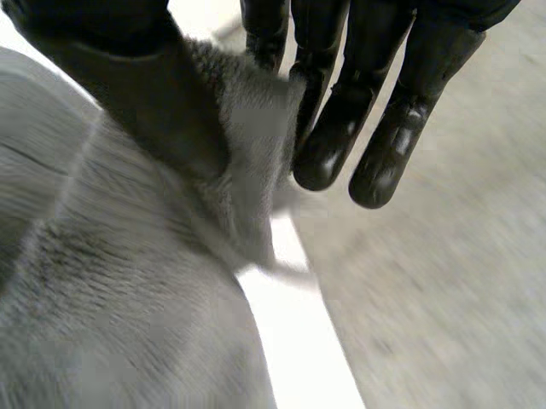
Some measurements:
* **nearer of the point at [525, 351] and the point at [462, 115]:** point at [525, 351]
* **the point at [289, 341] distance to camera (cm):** 43.2
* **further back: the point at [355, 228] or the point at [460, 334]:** point at [355, 228]
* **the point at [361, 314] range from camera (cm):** 59.6
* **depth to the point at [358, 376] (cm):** 58.3
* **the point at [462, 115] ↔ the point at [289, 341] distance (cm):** 47.0
